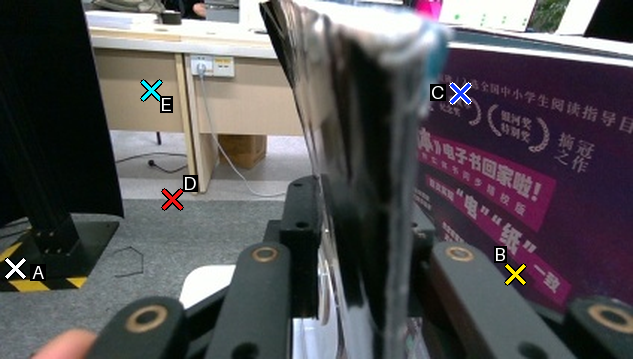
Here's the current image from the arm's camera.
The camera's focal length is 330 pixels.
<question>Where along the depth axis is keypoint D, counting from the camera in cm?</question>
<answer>154.9</answer>
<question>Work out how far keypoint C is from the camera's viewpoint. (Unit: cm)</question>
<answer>14.7</answer>
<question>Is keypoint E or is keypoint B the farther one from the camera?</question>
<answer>keypoint E</answer>
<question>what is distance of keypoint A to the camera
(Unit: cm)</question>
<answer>110.4</answer>
